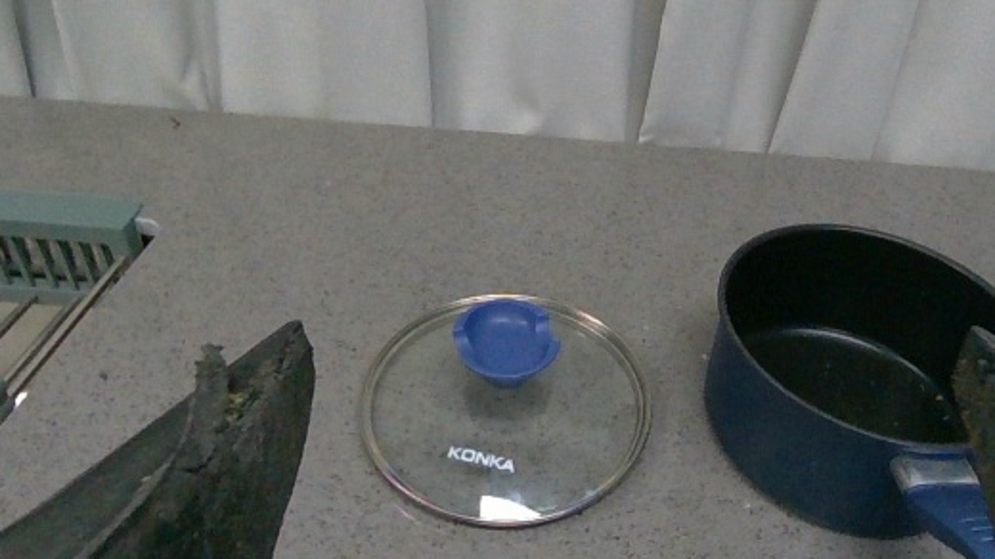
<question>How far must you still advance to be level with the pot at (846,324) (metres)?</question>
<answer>0.321</answer>
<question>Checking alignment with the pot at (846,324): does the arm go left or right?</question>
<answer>right</answer>
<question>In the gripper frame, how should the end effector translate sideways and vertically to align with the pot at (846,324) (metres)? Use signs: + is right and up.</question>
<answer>0.182, -0.251</answer>
